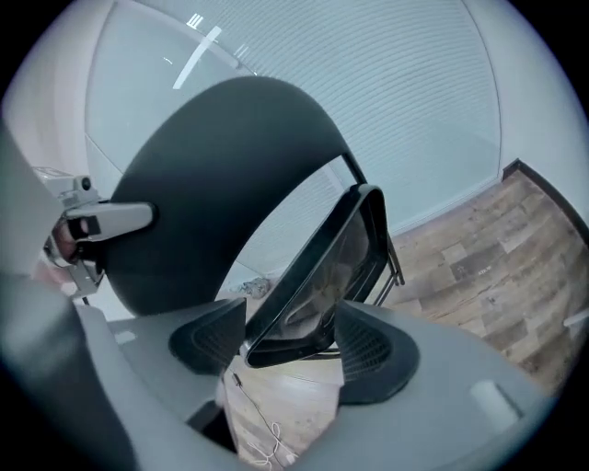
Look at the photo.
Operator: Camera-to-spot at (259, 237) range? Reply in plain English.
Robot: The distance between the lens and the spot at (259, 237) is 102 centimetres.
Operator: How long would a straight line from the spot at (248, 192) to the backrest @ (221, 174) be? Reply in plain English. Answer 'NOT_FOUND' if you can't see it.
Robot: Measured in 3D, the distance from the spot at (248, 192) to the backrest @ (221, 174) is 4 centimetres.
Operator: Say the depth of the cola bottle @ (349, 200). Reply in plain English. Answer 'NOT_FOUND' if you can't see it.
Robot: NOT_FOUND
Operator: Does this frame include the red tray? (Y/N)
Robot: N
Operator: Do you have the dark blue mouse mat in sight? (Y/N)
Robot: N
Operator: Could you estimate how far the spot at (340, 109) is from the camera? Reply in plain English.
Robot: From the lens, the spot at (340, 109) is about 42 centimetres away.
